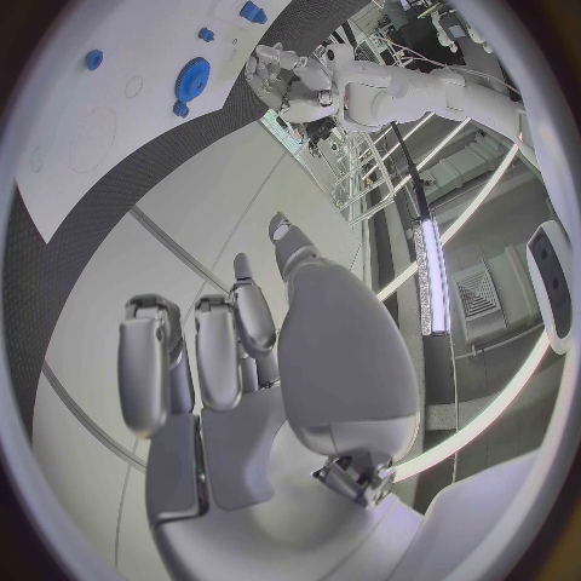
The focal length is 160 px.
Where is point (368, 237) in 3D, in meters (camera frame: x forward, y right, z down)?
(1.988, 1.130, -0.564)

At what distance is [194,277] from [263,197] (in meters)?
0.518

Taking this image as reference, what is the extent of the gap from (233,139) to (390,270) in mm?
2053

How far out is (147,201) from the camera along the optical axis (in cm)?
60.5

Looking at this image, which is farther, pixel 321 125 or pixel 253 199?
pixel 321 125

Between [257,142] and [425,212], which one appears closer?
[425,212]

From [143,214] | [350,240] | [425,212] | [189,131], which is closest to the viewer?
[189,131]

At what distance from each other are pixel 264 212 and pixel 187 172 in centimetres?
46.7

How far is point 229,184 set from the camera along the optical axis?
78.1cm

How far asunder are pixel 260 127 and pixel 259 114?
325 mm

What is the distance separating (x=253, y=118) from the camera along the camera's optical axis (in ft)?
1.623

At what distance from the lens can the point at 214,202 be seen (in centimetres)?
76.7

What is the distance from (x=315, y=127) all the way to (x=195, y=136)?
5.484 ft

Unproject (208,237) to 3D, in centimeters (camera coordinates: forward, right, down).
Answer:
(78.4, -39.7, -21.9)

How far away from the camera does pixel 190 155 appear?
0.311 m

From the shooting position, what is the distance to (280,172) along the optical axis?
0.877m

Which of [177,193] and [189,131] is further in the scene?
[177,193]

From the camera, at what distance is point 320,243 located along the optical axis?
1.059 metres

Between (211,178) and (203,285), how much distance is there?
45.8 cm

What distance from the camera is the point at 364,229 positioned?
2.051 metres

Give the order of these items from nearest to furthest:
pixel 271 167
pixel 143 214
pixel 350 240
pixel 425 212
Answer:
pixel 425 212 < pixel 143 214 < pixel 271 167 < pixel 350 240

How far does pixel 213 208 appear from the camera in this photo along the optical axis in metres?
0.770

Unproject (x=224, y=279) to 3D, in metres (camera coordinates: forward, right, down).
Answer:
(0.850, -0.326, -0.048)
